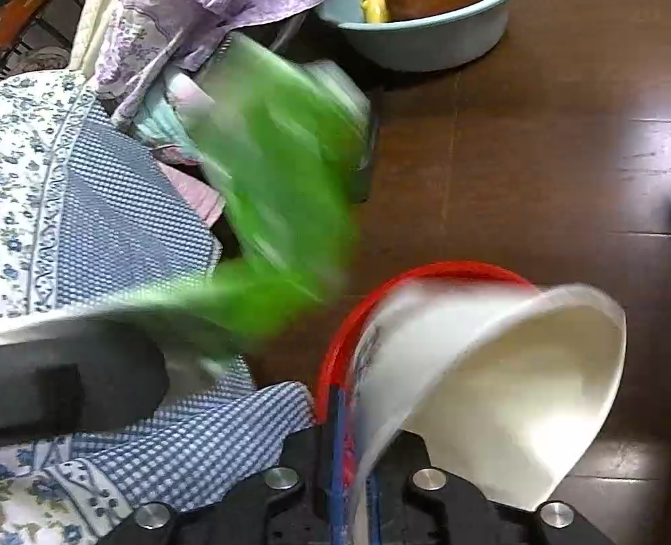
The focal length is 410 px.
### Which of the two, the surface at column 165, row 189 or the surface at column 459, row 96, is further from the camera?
The surface at column 459, row 96

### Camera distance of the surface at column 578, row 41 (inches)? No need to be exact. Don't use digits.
Twenty-three inches

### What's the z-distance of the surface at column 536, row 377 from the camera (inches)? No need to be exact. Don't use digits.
Five inches

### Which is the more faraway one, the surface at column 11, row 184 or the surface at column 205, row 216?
The surface at column 205, row 216

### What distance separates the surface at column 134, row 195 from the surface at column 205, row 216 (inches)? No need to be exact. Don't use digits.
Five inches

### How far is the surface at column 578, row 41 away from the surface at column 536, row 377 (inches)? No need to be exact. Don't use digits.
Thirty inches

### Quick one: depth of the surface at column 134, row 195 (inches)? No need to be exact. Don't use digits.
Seventeen inches

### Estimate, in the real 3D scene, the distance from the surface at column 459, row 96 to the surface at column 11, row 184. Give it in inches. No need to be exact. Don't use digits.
Twenty-six inches

